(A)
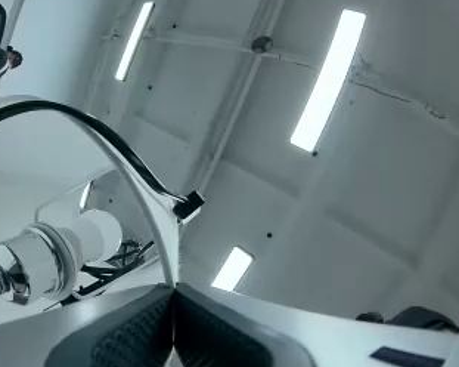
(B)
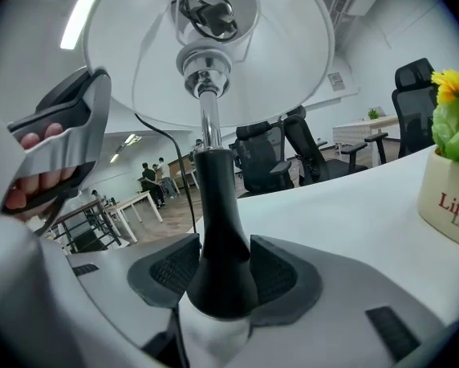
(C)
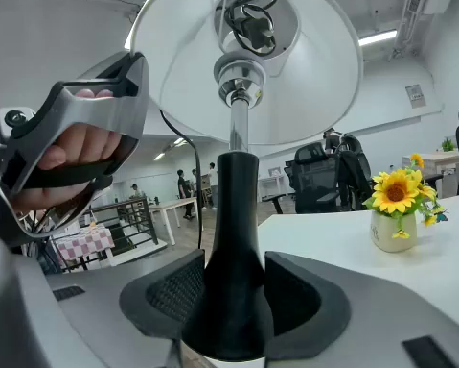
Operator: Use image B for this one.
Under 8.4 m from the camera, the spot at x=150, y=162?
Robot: Yes
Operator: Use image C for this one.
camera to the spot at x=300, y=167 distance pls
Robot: The scene depth at the spot at x=300, y=167 is 1.37 m.
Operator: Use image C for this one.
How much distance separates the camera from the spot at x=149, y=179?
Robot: The spot at x=149, y=179 appears at a camera distance of 5.48 m.
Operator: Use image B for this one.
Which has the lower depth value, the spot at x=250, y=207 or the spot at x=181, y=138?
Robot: Checking the spot at x=250, y=207 against the spot at x=181, y=138, the one with less depth is the spot at x=250, y=207.
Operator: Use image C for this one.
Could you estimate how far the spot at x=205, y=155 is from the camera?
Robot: The spot at x=205, y=155 sits 5.11 m from the camera.
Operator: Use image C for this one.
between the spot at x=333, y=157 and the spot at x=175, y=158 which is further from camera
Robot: Comparing how far the spot at x=333, y=157 and the spot at x=175, y=158 are from the camera, the farther is the spot at x=175, y=158.
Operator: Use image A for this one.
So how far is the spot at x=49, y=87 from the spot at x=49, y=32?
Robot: The 3D distance between the spot at x=49, y=87 and the spot at x=49, y=32 comes to 0.97 m.
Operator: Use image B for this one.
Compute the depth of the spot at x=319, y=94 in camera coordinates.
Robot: The distance between the camera and the spot at x=319, y=94 comes out to 2.51 m.
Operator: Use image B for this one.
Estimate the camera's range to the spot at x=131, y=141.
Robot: Relative to the camera, the spot at x=131, y=141 sits at a depth of 4.12 m.
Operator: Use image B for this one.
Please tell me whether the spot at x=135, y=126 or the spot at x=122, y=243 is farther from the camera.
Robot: Depth comparison of the spot at x=135, y=126 and the spot at x=122, y=243: the farther is the spot at x=135, y=126.
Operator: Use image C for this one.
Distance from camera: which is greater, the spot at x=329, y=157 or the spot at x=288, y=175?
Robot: As for the spot at x=329, y=157 and the spot at x=288, y=175, the farther away is the spot at x=288, y=175.
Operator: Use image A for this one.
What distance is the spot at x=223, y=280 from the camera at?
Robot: From where the picture was taken, the spot at x=223, y=280 is about 2.01 m away.
